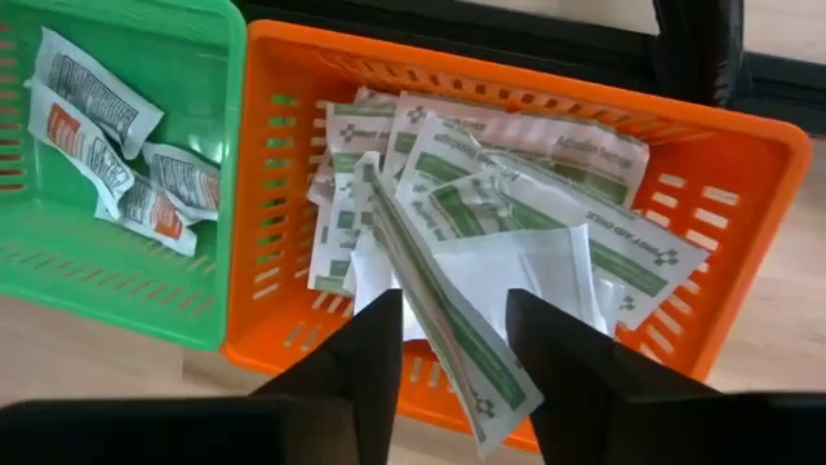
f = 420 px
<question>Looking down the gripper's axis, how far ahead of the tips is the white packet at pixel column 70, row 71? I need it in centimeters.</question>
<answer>9.6 centimeters</answer>
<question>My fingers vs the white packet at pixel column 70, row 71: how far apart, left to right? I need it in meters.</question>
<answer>Left by 0.163 meters</answer>
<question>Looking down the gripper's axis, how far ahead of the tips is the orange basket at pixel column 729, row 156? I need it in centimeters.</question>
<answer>1.7 centimeters</answer>
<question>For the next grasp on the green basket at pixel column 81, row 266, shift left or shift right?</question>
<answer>Left</answer>
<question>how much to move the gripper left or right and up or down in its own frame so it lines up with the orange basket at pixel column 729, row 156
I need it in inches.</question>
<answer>Right by 2.9 inches, then up by 1.4 inches</answer>
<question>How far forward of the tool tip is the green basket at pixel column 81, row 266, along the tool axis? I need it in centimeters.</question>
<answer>5.7 centimeters</answer>
